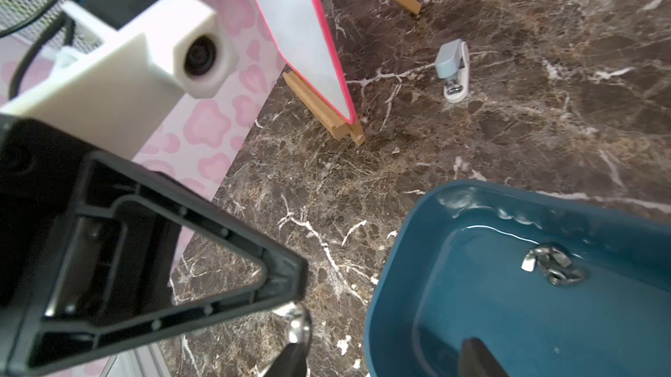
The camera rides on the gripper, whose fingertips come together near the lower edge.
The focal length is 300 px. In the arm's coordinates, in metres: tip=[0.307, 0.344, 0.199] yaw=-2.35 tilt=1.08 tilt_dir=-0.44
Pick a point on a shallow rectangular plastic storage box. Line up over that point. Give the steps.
Shallow rectangular plastic storage box: pixel (650, 357)
Going straight down, the gripper lands at: (501, 368)
Error right in the image ≈ 0.093 m
Error up in the image ≈ 0.006 m
Image right, in the arm's axes = (cos(yaw), sin(yaw)) = (cos(-2.35), sin(-2.35)) = (-0.703, -0.711)
Image up, in the arm's axes = (-sin(yaw), cos(yaw)) = (0.711, -0.703)
Move = error right × image right + error up × image up = 0.093 × (-0.703, -0.711) + 0.006 × (0.711, -0.703) = (-0.061, -0.070) m
New position = tip + move = (0.307, 0.344) + (-0.061, -0.070) = (0.246, 0.274) m
Length of the move = √((-0.061)² + (-0.070)²) = 0.093 m
Lined up to begin with (within 0.02 m)? 0.093 ≥ 0.02, so no
